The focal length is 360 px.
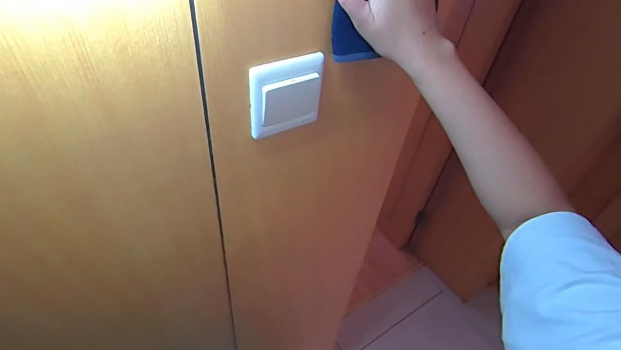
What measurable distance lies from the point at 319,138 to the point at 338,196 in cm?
16.8

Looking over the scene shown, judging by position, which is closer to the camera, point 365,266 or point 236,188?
point 236,188

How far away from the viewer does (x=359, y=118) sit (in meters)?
0.508

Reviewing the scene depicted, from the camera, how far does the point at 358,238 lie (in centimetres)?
74.3

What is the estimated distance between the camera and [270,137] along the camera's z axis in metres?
0.433

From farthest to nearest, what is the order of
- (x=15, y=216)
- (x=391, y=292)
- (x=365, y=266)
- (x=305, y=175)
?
(x=365, y=266) > (x=391, y=292) > (x=305, y=175) > (x=15, y=216)

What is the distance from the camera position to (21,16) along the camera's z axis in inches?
9.18

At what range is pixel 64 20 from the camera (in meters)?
0.247

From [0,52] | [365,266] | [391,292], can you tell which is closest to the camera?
[0,52]

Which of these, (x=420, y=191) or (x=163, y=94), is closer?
(x=163, y=94)

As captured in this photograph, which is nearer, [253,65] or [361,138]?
[253,65]

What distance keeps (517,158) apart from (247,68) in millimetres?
297

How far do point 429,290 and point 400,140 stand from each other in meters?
1.196

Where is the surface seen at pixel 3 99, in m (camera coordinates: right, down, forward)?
(-0.216, -0.053, 0.255)

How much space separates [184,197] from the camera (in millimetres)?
410

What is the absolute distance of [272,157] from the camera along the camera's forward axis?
46.0 centimetres

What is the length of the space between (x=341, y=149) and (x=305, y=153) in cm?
7.0

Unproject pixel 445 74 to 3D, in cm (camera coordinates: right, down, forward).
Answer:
(13.7, -10.2, 36.9)

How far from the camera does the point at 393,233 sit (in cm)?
182.5

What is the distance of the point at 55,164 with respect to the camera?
30.3 centimetres

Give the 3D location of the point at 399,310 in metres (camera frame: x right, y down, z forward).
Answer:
(0.385, 0.584, 1.565)

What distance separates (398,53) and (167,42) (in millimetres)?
218

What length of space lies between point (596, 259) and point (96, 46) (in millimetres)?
451
